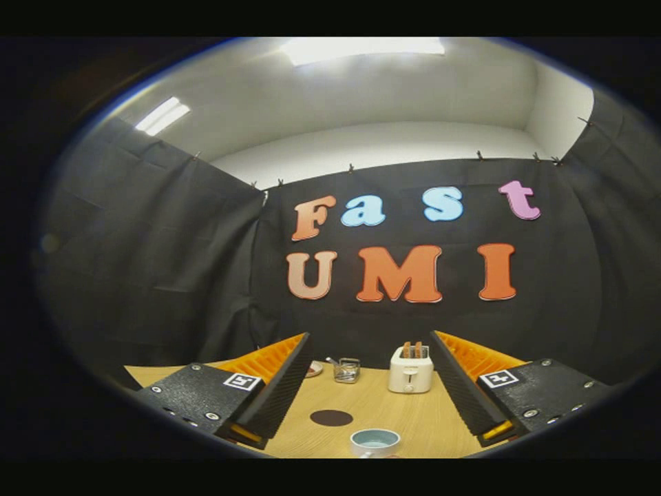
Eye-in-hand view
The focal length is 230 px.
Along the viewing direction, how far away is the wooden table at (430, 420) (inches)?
14.9

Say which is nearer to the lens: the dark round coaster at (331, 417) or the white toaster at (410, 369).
dark round coaster

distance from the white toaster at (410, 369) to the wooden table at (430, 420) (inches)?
8.7

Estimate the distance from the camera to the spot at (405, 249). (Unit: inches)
39.1

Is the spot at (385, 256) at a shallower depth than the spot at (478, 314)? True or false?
false

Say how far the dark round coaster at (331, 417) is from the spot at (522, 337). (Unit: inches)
32.6

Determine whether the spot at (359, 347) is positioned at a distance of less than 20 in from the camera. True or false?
false

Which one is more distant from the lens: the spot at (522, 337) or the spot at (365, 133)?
spot at (365, 133)

